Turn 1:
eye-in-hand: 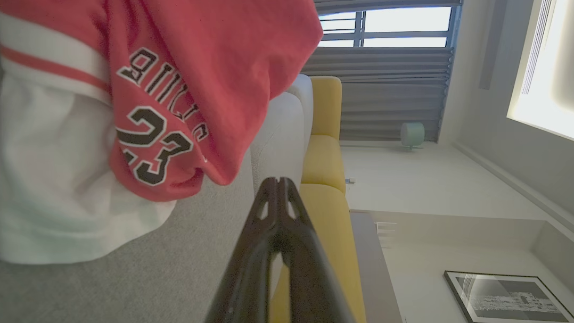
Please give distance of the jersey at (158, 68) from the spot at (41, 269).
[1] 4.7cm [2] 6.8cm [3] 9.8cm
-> [3] 9.8cm
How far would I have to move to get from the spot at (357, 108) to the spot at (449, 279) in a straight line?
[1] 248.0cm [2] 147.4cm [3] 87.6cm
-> [1] 248.0cm
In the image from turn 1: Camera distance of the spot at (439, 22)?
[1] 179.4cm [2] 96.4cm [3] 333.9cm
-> [3] 333.9cm
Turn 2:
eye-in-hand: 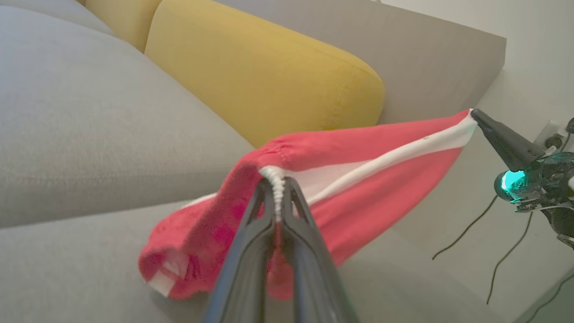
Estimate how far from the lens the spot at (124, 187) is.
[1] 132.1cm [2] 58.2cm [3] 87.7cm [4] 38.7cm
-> [4] 38.7cm
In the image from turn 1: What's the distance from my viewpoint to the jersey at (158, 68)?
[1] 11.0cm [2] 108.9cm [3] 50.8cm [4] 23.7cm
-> [1] 11.0cm
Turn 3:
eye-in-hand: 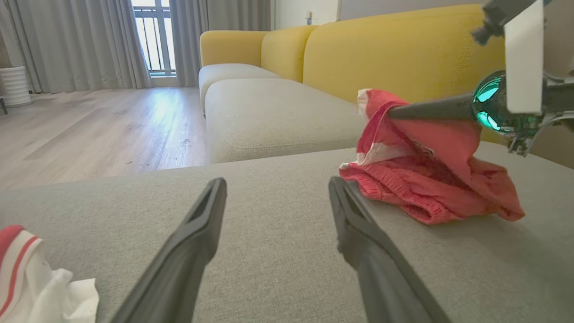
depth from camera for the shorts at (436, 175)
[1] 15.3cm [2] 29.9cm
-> [2] 29.9cm
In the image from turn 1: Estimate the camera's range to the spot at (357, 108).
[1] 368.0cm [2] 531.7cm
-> [1] 368.0cm
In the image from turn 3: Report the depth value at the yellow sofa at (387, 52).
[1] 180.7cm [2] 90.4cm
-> [2] 90.4cm
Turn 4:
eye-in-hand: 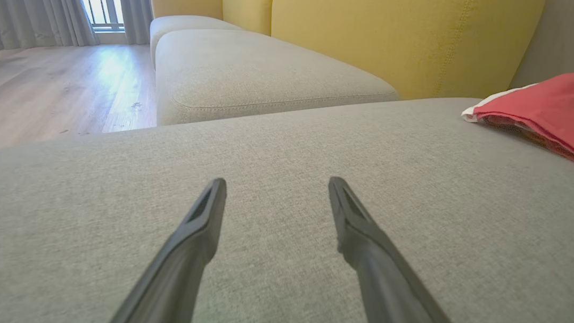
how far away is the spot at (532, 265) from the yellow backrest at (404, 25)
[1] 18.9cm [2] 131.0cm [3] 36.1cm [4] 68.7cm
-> [4] 68.7cm
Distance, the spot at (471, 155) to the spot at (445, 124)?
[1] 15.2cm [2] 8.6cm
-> [2] 8.6cm
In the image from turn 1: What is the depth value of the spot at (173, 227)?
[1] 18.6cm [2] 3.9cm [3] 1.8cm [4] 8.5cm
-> [1] 18.6cm
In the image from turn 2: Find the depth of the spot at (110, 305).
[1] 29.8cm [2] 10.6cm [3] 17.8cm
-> [3] 17.8cm
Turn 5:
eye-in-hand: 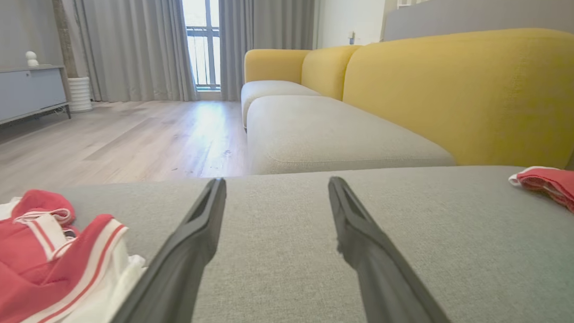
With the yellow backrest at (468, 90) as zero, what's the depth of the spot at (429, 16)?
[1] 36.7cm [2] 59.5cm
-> [2] 59.5cm
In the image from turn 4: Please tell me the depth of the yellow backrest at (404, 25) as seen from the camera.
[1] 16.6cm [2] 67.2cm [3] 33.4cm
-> [2] 67.2cm
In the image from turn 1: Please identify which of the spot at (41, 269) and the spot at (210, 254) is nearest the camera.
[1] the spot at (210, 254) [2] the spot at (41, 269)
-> [2] the spot at (41, 269)
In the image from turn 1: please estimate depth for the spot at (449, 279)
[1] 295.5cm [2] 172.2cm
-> [2] 172.2cm
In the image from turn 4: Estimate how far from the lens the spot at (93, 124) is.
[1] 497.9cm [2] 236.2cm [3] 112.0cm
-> [3] 112.0cm
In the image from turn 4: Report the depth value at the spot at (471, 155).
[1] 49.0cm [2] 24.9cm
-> [2] 24.9cm
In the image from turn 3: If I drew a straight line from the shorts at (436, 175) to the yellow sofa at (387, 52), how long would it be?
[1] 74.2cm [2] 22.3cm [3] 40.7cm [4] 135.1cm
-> [1] 74.2cm
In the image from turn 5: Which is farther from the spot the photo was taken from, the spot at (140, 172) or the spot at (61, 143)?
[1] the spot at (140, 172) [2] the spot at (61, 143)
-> [2] the spot at (61, 143)
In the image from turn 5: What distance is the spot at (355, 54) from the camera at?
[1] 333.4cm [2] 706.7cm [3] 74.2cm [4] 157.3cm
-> [4] 157.3cm
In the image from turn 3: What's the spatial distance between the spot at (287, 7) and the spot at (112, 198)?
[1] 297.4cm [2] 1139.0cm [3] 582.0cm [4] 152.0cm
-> [1] 297.4cm
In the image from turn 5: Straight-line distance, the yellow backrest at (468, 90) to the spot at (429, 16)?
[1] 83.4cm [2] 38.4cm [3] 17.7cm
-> [1] 83.4cm
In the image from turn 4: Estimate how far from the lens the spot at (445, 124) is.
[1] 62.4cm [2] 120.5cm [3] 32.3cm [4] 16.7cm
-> [3] 32.3cm
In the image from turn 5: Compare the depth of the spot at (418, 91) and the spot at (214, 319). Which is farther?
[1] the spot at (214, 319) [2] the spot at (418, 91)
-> [2] the spot at (418, 91)
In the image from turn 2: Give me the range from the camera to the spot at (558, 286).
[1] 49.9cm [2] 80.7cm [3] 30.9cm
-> [2] 80.7cm
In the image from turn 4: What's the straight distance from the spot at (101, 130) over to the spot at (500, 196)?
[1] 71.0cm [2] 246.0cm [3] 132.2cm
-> [3] 132.2cm
